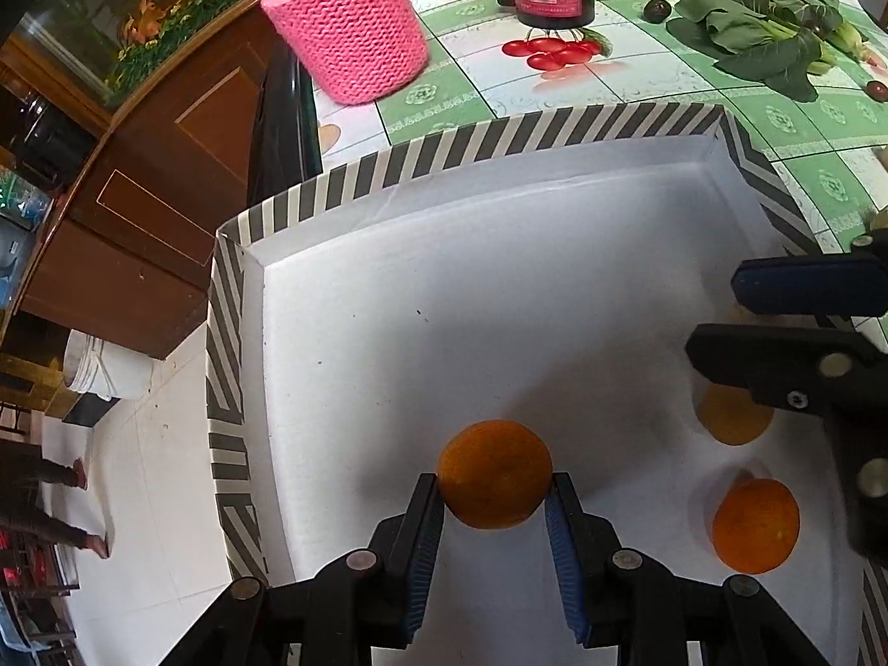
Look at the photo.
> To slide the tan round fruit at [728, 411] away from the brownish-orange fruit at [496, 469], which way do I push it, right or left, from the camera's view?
Right.
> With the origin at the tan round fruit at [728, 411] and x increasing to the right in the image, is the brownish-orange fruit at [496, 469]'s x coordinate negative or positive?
Negative.
